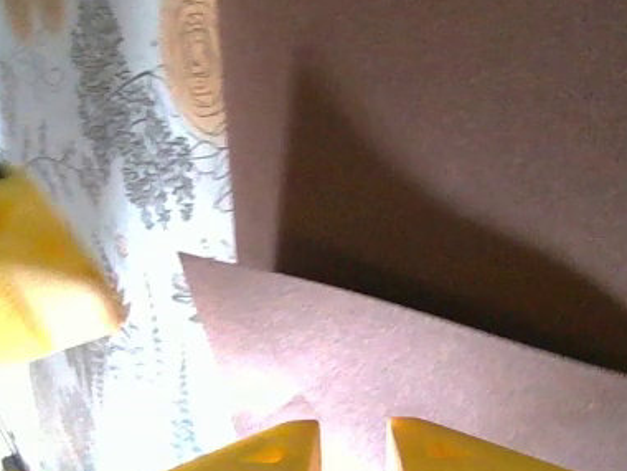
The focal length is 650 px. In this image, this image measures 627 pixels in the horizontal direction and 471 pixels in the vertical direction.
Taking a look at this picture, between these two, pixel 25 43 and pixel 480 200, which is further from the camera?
pixel 25 43

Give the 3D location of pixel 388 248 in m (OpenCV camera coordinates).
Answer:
(0.013, 0.002, 0.109)

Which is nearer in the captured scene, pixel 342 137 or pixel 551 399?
pixel 551 399

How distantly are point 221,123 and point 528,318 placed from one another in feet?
0.27

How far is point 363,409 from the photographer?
12.3cm

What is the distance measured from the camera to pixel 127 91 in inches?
7.17

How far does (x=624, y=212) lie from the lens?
74 mm

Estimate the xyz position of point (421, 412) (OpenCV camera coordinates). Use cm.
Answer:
(1.9, 3.0, 11.0)

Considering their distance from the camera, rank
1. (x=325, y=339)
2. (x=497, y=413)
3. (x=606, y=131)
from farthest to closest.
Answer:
(x=325, y=339) → (x=497, y=413) → (x=606, y=131)

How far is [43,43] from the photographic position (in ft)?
0.77

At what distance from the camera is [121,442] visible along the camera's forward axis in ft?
0.88

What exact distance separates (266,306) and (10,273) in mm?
50

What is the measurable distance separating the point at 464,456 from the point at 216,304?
8.8 cm

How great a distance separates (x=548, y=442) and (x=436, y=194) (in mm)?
39

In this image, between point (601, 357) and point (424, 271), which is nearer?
point (601, 357)

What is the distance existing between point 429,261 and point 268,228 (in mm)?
47

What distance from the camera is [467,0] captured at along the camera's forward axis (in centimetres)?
8.4

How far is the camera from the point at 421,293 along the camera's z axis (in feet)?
0.35

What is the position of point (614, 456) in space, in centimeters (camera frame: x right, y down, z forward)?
(3.9, 2.9, 8.3)

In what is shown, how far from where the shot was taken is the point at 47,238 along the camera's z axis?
12.8 centimetres

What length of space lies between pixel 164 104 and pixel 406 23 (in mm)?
89

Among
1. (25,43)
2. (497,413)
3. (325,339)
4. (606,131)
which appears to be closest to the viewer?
(606,131)

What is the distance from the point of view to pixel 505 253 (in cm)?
9.0
